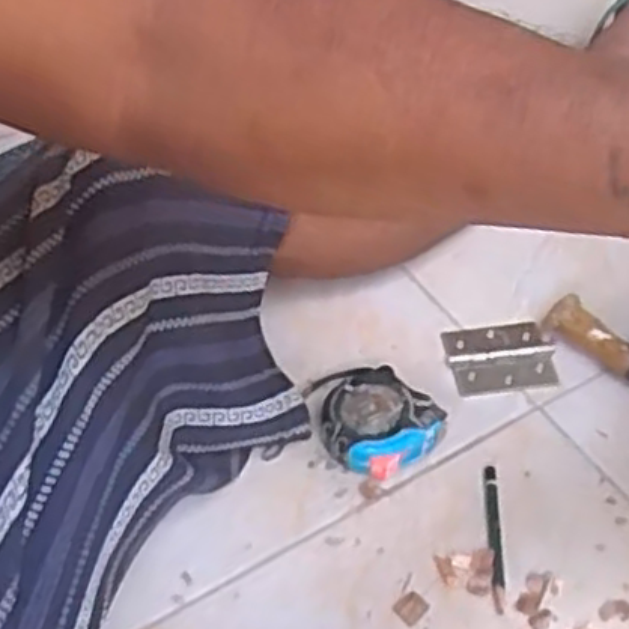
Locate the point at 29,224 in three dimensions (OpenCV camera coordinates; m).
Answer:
(-0.165, -0.052, 0.550)

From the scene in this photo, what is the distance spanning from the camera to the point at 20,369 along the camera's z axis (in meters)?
0.51

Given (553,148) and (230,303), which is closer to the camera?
(553,148)

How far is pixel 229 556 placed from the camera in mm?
623

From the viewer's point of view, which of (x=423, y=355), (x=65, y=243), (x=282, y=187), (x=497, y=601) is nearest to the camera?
(x=282, y=187)

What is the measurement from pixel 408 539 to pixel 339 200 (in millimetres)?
336

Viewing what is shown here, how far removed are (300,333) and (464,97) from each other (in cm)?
44.4

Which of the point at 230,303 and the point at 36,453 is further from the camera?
the point at 230,303

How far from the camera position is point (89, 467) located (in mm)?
514

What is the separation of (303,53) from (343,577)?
385 mm

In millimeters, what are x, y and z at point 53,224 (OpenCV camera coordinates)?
(-151, -52, 549)

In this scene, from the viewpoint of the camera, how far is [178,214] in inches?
23.17

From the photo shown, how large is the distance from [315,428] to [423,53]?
1.287 ft

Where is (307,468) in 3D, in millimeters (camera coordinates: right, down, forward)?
(-5, 104, 663)

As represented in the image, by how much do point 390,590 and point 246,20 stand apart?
1.297ft

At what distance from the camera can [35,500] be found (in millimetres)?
474

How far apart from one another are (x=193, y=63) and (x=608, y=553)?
440 millimetres

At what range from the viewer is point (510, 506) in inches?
25.45

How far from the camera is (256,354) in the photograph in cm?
65.3

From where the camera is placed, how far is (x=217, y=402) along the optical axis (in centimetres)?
61.6

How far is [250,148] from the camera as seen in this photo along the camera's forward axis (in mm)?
341

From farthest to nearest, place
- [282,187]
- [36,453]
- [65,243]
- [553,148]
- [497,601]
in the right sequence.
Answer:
[497,601] → [65,243] → [36,453] → [282,187] → [553,148]

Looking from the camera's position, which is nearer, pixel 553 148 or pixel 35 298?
pixel 553 148
